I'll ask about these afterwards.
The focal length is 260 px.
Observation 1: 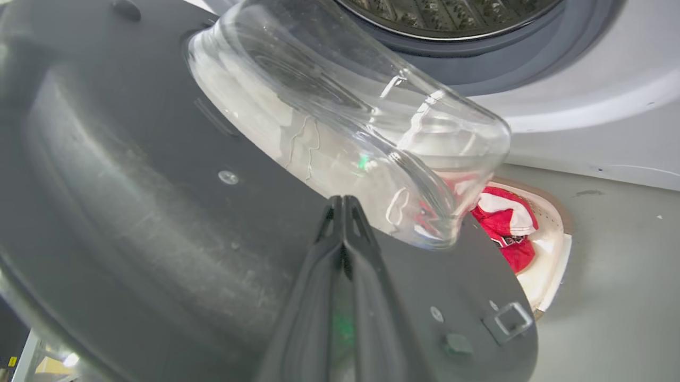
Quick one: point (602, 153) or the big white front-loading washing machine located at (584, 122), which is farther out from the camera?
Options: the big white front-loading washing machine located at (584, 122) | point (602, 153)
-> point (602, 153)
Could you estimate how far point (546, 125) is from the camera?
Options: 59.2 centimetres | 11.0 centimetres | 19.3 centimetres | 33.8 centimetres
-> 33.8 centimetres
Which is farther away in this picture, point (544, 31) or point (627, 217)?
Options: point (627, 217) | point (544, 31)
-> point (627, 217)
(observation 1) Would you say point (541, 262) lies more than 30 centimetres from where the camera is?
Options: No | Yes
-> Yes
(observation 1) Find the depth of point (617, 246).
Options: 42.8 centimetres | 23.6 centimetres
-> 42.8 centimetres
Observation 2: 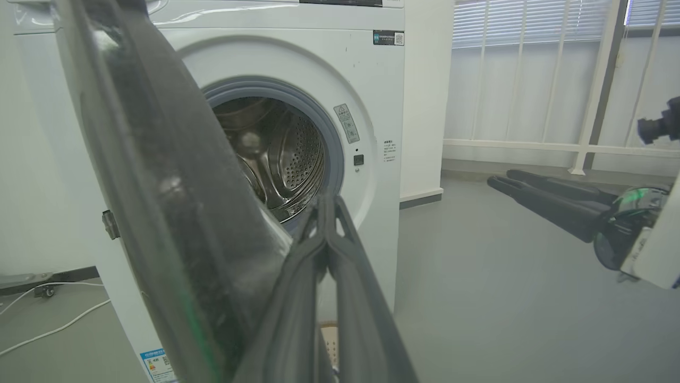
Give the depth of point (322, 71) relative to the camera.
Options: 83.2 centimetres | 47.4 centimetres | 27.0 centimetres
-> 47.4 centimetres
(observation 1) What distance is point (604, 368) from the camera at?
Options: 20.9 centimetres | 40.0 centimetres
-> 40.0 centimetres
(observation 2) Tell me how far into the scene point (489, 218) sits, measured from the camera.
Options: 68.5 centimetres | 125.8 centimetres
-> 125.8 centimetres
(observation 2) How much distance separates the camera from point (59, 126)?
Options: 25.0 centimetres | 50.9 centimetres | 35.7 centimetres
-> 35.7 centimetres
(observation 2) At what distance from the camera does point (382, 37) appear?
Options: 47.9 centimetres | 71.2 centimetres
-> 47.9 centimetres
